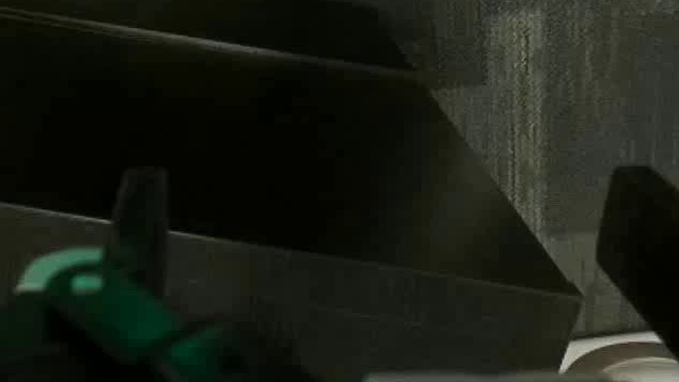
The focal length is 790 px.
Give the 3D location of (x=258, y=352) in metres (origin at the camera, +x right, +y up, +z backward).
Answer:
(-0.009, -0.019, -0.091)

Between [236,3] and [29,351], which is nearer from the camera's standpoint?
[29,351]

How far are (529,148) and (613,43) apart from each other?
0.323 metres

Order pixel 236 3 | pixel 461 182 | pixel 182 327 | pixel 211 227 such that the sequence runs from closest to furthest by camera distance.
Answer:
pixel 182 327 < pixel 211 227 < pixel 461 182 < pixel 236 3

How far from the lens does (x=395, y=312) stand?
0.480 meters

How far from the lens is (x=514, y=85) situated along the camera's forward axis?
79.60 inches

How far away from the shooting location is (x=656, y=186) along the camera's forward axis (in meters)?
0.153

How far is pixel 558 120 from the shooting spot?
6.787 ft

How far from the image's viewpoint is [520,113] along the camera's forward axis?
2048 millimetres

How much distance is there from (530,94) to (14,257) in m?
1.748

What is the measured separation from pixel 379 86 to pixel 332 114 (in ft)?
0.703

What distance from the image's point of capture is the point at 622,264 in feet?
0.528

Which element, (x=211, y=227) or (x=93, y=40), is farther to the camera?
(x=93, y=40)

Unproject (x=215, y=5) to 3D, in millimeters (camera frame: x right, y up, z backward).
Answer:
(-218, 323, -1357)

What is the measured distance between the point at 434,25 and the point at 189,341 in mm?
1911

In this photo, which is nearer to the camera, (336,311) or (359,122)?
(336,311)

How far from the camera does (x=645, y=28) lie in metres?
2.019

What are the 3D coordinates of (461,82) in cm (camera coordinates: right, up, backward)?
(30.0, 27.1, -199.9)

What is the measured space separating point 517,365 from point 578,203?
173.3 cm

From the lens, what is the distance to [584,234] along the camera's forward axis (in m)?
2.184

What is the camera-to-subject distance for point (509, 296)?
0.481 metres

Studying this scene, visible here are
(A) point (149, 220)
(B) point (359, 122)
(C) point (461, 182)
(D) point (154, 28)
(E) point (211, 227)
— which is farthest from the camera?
(D) point (154, 28)

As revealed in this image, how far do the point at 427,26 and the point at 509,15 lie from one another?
201mm
